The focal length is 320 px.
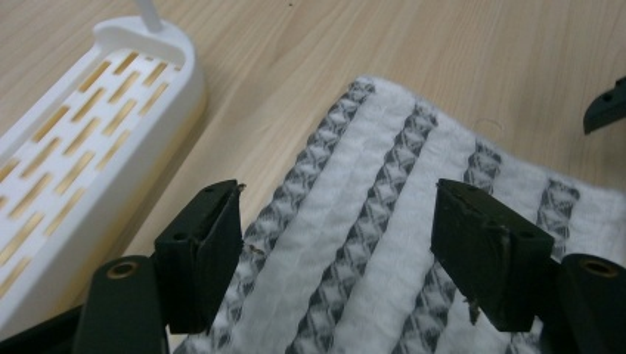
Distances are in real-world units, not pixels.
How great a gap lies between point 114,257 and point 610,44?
302 millimetres

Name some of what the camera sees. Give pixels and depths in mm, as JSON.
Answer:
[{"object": "striped towel", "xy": [412, 221], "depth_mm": 144}]

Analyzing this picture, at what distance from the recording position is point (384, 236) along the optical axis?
14.2 cm

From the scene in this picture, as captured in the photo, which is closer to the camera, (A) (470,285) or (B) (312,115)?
(A) (470,285)

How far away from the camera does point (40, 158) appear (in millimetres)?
140

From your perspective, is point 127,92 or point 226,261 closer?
point 226,261

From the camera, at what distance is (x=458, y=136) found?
0.158m

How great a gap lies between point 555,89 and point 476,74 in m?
0.046

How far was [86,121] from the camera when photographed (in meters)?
0.148

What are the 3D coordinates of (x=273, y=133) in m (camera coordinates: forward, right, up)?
(0.165, -0.020, 0.022)

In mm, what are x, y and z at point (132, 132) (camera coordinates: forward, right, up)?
(136, -77, 19)

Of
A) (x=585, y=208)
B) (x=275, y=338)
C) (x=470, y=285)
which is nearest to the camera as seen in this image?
(x=470, y=285)

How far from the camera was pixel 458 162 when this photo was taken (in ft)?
0.503

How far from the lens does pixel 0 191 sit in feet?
0.440

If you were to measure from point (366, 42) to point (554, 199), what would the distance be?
13.1 centimetres

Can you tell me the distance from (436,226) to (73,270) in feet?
0.426

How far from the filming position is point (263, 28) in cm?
19.7

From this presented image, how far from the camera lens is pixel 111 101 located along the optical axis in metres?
0.153
